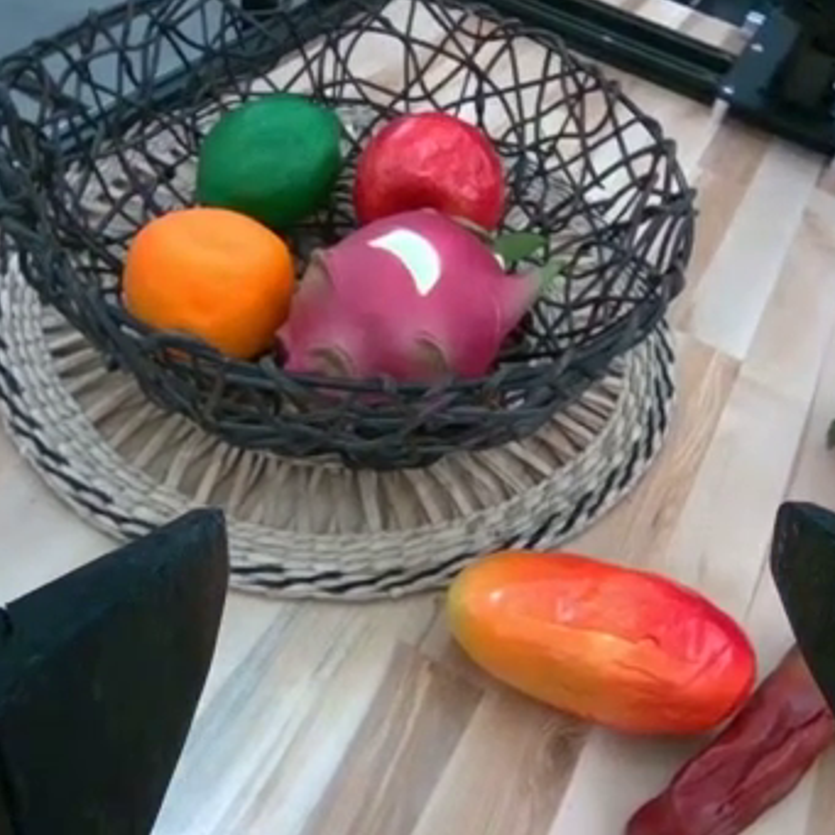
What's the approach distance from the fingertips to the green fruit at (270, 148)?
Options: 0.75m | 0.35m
0.35m
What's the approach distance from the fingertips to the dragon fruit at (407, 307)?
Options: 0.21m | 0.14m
0.21m
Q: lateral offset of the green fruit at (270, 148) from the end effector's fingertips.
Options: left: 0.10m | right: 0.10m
left: 0.10m
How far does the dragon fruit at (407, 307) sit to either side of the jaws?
left: 0.02m
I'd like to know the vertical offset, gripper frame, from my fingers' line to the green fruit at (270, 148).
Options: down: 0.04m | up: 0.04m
up: 0.04m
